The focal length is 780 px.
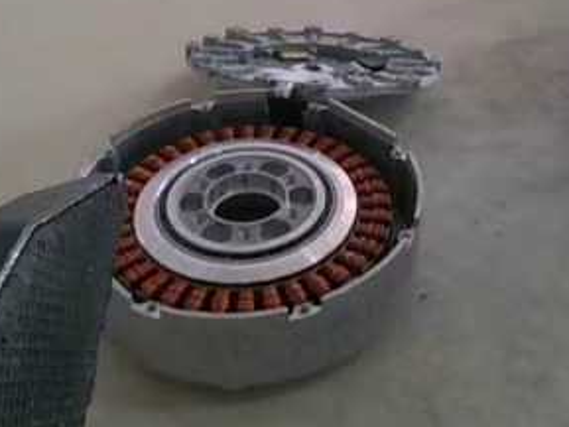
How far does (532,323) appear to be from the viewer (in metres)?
0.18

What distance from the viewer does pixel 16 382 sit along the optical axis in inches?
2.86

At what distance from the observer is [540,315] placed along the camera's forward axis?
0.611ft

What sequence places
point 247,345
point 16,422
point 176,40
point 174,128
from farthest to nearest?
point 176,40 → point 174,128 → point 247,345 → point 16,422

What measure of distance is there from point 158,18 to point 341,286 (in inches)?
7.21

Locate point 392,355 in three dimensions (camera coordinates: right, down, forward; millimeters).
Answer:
(25, 32, 180)

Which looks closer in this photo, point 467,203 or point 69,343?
point 69,343

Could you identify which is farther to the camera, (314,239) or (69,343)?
(314,239)

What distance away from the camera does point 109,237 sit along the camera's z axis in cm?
10.0

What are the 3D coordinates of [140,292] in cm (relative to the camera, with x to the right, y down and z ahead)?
(-3.1, 1.7, 17.0)

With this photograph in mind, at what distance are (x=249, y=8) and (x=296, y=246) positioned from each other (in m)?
0.17

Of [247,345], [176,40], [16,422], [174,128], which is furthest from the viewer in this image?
[176,40]

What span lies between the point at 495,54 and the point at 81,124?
152mm

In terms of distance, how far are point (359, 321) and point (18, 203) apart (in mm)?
102

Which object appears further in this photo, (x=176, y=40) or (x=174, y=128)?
(x=176, y=40)

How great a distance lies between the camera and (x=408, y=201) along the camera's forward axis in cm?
19.9

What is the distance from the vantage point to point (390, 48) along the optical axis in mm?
264

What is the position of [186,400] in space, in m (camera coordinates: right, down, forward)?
(-0.021, 0.039, 0.168)

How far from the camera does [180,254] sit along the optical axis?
6.94 inches

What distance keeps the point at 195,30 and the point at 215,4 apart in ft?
0.08

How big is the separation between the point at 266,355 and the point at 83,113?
127 millimetres

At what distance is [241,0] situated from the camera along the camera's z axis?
32.2 centimetres

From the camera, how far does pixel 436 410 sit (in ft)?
0.55
